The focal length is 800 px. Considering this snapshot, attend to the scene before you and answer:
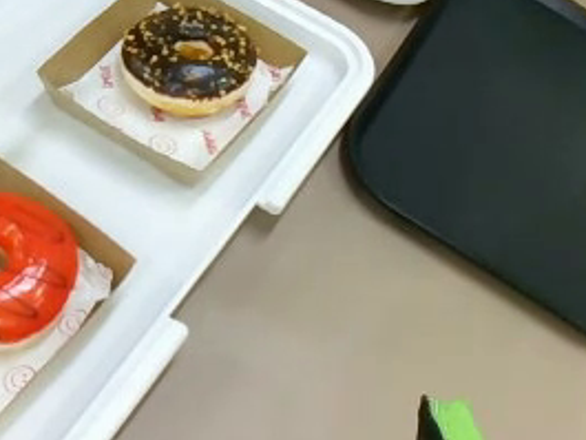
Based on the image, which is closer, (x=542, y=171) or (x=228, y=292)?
(x=228, y=292)

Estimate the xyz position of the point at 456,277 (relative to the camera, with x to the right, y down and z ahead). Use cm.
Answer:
(11.0, 3.8, 53.1)

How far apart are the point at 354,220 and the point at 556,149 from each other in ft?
0.674

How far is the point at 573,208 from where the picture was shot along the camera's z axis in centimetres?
59.9

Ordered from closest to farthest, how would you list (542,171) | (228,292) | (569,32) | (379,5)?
1. (228,292)
2. (542,171)
3. (379,5)
4. (569,32)

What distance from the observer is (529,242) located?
22.33 inches

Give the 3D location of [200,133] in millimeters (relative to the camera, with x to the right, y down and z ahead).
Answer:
(-61, -57, 524)

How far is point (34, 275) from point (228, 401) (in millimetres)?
129

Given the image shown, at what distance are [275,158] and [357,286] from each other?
10.1cm

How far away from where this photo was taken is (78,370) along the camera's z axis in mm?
419

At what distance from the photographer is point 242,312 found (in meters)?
0.474

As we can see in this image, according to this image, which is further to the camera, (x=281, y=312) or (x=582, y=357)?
(x=582, y=357)

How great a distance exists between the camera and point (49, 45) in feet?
1.771

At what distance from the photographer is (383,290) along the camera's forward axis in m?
0.509

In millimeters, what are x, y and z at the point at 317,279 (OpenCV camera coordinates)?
(16, 37, 501)

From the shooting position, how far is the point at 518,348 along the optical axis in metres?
0.513

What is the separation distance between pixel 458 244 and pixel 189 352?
0.198 meters

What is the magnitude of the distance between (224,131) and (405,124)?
0.147 metres

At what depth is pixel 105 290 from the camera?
44.1 cm

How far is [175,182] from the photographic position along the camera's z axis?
50.2 cm

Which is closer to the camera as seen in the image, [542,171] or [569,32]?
[542,171]

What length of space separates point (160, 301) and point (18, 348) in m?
0.085

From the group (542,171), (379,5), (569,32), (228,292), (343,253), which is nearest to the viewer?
(228,292)
